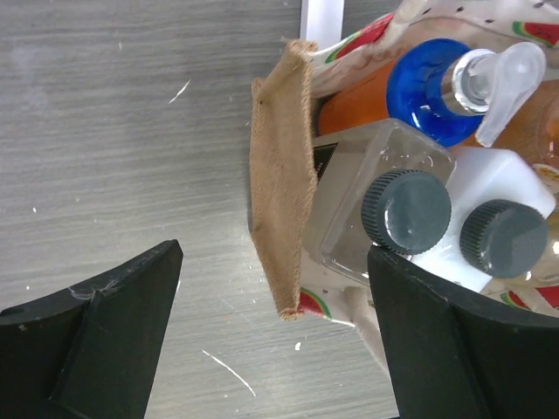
Figure out whether the dark cap at pixel (406, 202) lies left or right of the hand.

right

How far forward, along the gripper's axis, is the dark cap at pixel (406, 202) from the tips of the jaws?

0.7 centimetres

Should the TCP slide left or right to align with the white cap at pixel (503, 78)?

right

Determine the axial distance between the fingertips and the white cap at pixel (503, 78).

3.9 centimetres

